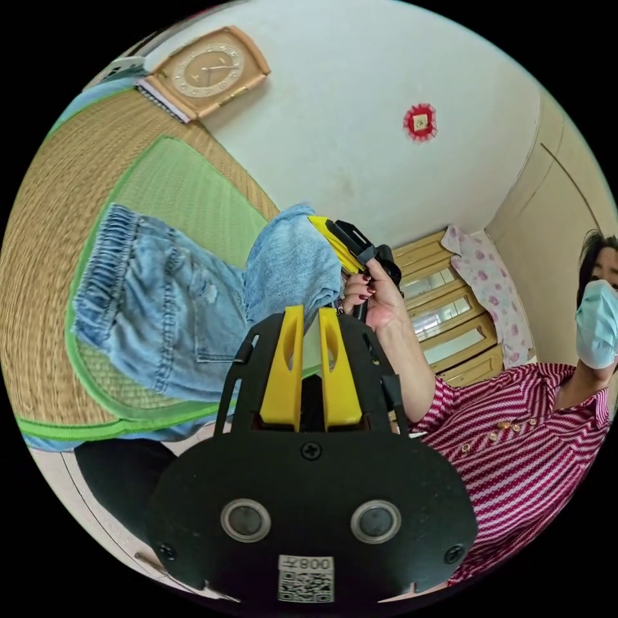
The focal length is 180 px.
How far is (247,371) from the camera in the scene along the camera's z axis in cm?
7.8

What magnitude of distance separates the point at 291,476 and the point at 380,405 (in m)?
0.04

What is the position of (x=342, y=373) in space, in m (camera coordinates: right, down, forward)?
(0.014, 0.026, 0.079)

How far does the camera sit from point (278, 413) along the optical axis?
0.06 meters

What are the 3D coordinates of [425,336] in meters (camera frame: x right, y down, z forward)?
(1.259, 0.239, 1.761)

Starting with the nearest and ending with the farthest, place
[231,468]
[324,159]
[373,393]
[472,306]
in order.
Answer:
[231,468] < [373,393] < [324,159] < [472,306]

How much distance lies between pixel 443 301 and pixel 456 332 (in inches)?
14.85

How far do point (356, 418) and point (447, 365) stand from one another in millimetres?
2139

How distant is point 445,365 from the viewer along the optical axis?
1578 mm

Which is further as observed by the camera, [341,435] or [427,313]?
[427,313]

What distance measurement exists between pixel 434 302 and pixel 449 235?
84.8 centimetres

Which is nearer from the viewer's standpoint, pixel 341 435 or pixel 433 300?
pixel 341 435

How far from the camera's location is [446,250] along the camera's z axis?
170.0cm

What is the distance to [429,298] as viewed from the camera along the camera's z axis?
1.78m

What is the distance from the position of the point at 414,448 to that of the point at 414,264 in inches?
87.42

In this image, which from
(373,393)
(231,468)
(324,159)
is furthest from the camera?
(324,159)

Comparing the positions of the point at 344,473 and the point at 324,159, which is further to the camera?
the point at 324,159

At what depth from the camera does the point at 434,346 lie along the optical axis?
1.70 m

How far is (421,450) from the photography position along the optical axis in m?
0.04

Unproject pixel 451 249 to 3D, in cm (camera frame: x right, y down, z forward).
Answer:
(162.6, -75.6, 165.5)

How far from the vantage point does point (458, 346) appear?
1580 mm

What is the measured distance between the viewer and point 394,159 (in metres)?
0.79

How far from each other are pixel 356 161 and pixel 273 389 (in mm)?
1181
